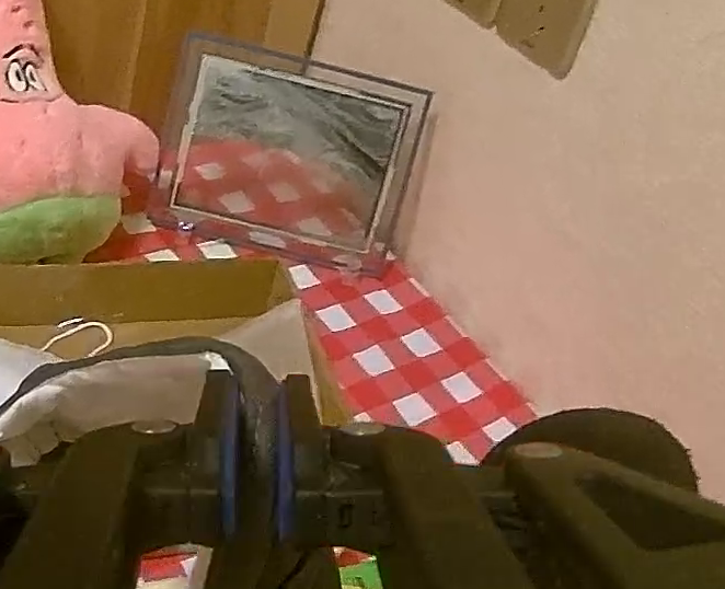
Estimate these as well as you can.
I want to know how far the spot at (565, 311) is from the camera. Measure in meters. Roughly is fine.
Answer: 0.66 meters
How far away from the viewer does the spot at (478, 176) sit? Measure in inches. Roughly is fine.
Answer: 28 inches
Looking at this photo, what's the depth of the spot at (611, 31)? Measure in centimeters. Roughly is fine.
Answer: 56 centimeters
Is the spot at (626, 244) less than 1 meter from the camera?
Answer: yes
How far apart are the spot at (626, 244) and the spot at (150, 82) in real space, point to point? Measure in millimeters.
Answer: 471 millimeters
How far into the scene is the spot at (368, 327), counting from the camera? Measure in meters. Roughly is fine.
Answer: 0.71 meters
